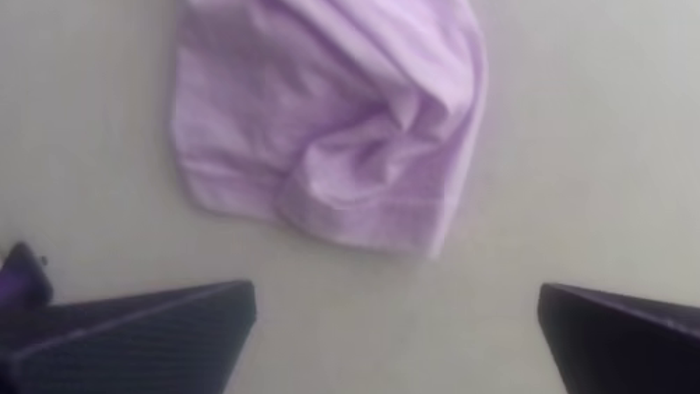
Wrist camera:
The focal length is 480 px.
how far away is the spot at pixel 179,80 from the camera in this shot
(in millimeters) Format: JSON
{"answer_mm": 222}
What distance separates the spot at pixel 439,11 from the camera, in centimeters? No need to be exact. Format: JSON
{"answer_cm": 17}
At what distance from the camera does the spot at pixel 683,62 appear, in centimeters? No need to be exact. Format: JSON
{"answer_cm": 16}
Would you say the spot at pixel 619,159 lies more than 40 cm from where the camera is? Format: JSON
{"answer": false}
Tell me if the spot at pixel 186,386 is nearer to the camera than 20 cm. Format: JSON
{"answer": true}
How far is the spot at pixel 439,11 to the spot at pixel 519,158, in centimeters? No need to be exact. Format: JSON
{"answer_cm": 7}
